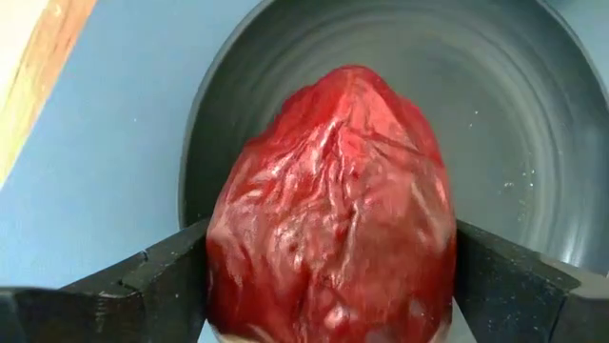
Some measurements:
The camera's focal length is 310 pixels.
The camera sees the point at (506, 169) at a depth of 0.160 metres.
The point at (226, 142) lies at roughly 0.118 metres from the camera.
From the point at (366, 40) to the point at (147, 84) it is 0.099 metres.
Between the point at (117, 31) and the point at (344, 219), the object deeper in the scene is the point at (117, 31).
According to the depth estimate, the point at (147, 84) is 0.130 metres from the camera.
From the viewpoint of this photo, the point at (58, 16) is 0.124 metres away.
